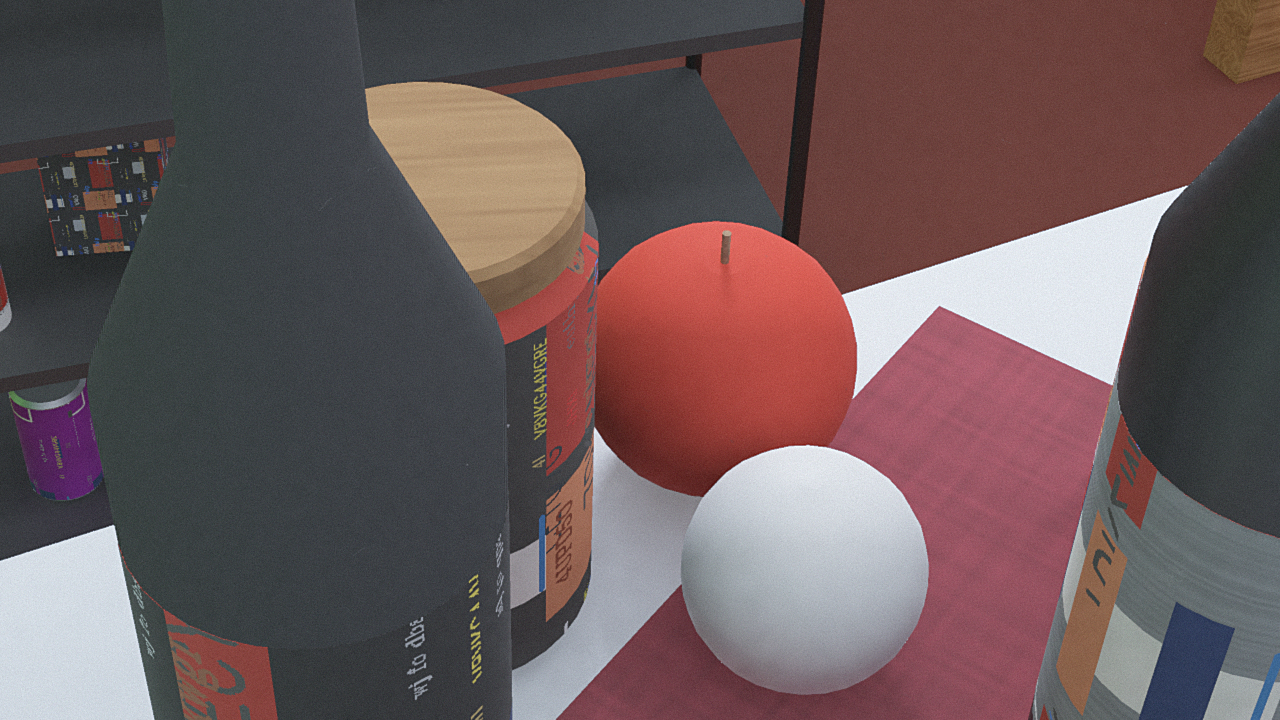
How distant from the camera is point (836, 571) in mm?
520

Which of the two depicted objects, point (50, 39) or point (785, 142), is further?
point (785, 142)

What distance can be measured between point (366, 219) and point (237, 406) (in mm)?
38

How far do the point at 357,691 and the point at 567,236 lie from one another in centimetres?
13.3

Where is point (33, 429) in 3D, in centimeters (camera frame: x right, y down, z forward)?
(-52.2, 6.0, 179.3)

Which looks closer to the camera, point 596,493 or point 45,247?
point 596,493

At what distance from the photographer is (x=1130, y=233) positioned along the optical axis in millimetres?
712

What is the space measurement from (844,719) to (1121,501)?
146 mm

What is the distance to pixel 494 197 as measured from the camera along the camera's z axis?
0.48 m

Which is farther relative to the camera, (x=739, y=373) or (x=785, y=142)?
(x=785, y=142)

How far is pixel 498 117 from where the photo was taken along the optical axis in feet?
1.66

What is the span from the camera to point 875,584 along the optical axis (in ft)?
1.72

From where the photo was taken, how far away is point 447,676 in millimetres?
403

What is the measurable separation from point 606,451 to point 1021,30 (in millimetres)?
1954

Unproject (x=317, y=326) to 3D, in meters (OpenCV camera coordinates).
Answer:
(-0.053, -0.006, 0.344)

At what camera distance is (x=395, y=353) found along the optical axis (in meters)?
0.35

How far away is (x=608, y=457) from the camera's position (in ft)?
2.06
